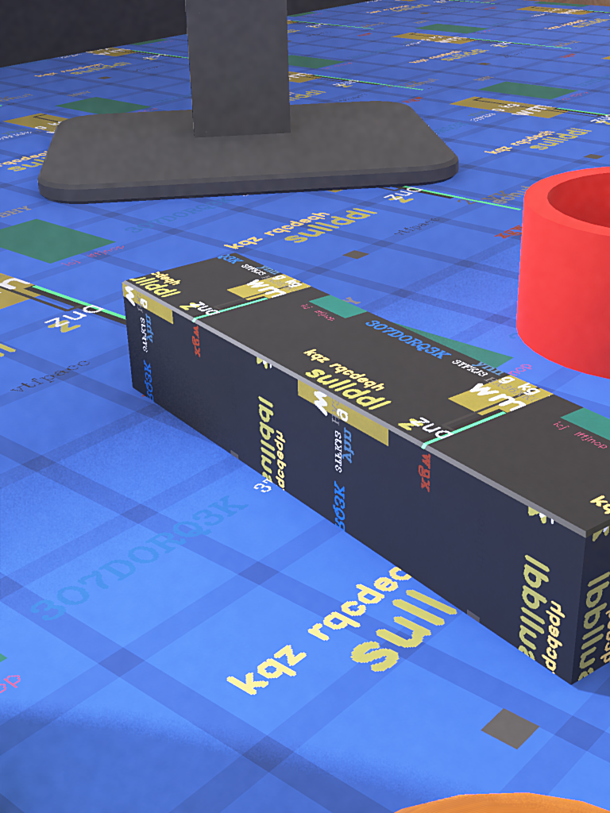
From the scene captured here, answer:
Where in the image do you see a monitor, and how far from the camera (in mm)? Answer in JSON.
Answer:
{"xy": [241, 129], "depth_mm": 655}

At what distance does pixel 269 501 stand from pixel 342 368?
0.043m

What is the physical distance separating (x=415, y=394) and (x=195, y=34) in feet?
1.348

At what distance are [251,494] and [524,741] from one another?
0.374ft

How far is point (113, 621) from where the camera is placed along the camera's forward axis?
26.5 centimetres

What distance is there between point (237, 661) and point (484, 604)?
0.056 meters

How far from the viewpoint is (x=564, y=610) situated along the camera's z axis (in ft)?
0.772

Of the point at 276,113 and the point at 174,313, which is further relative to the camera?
the point at 276,113

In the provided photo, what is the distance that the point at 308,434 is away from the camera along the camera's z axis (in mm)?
297

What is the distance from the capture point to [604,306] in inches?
14.44

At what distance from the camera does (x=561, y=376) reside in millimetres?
379

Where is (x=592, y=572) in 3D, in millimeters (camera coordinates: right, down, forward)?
(58, 33, 230)

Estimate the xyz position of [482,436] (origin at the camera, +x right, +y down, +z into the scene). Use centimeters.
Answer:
(4.0, 0.7, 26.1)

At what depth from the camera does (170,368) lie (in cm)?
35.1

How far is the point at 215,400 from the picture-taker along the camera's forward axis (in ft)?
1.091

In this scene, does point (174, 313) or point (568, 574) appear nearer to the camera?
point (568, 574)

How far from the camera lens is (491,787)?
216mm
